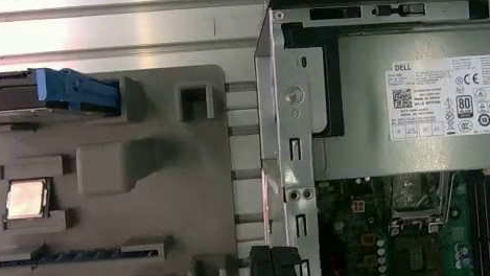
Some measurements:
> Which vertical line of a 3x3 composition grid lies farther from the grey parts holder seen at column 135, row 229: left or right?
Right.
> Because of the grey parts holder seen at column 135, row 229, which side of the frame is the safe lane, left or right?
Right.
